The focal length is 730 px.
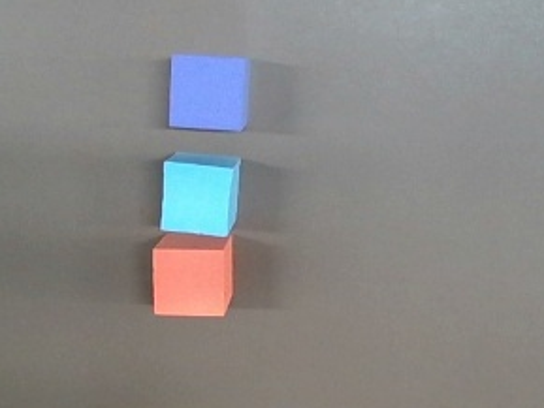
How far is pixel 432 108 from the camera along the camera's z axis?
0.65 metres

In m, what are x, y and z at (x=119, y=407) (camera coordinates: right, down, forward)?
(-0.151, 0.202, 0.737)

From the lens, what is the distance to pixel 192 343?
716 mm

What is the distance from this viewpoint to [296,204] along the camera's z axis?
0.68m

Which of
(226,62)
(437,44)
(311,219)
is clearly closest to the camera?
(226,62)

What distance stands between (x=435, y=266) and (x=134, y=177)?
0.29 meters

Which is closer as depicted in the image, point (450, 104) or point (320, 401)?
point (450, 104)

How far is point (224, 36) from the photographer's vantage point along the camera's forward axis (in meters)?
0.65

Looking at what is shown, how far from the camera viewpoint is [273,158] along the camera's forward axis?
0.67 meters

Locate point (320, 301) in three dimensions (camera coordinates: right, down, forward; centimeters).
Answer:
(4.7, 9.3, 69.7)

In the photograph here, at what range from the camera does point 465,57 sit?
25.10 inches

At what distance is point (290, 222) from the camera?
684 mm

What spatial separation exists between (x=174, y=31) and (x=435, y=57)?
235 millimetres

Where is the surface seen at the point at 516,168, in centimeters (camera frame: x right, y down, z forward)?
(22.3, -3.3, 65.5)

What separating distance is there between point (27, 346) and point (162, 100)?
281 millimetres

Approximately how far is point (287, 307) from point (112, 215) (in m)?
0.19

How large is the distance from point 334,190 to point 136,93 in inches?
7.96

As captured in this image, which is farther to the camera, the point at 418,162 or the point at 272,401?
the point at 272,401

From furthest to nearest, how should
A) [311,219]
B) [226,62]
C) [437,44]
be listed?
[311,219]
[437,44]
[226,62]

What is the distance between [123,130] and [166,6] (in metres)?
0.12

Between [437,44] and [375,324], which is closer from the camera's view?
[437,44]

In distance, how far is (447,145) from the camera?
0.66 meters

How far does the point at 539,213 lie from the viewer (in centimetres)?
66.2
